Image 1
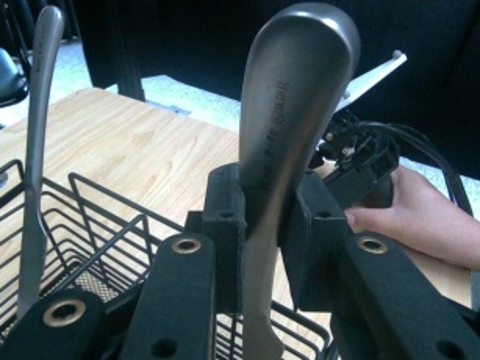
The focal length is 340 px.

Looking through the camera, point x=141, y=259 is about 33 cm away.
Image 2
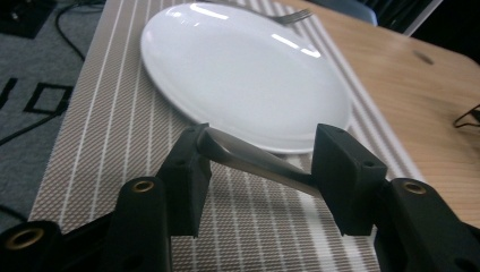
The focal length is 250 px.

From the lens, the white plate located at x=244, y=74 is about 24 cm away.
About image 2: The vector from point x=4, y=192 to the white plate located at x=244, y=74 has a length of 74 cm.
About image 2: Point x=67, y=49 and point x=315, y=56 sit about 108 cm from each other.
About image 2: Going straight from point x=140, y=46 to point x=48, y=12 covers 123 cm.
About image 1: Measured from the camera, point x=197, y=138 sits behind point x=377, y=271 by 41 cm.
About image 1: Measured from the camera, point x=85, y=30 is 133 cm away.
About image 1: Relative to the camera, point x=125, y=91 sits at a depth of 153 cm.
